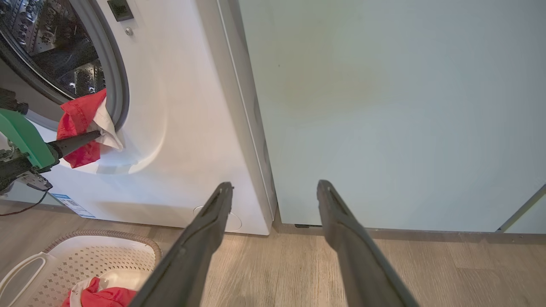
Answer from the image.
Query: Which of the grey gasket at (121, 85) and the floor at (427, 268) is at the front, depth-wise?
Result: the grey gasket
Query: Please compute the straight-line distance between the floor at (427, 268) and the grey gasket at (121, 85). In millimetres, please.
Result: 648 millimetres
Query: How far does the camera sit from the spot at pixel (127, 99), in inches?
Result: 12.2 inches
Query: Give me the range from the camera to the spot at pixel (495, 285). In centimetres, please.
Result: 38.1 centimetres
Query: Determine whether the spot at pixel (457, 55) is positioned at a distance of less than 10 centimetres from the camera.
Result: no
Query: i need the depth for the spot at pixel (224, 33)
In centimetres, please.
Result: 22.0 centimetres
